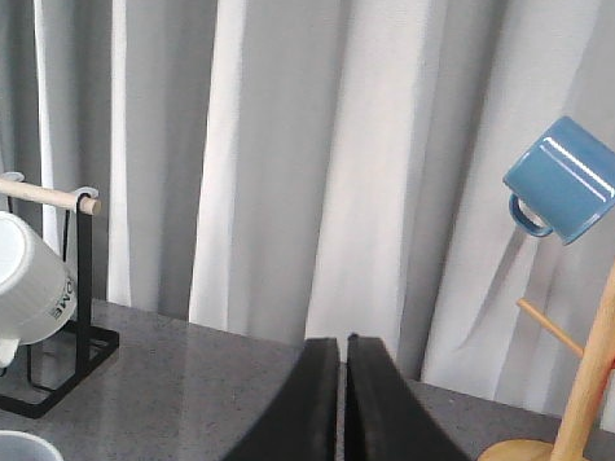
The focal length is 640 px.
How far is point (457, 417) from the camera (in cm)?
62.8
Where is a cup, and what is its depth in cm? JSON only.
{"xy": [567, 179], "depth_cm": 43.4}
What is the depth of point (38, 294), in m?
0.508
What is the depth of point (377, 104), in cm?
60.1
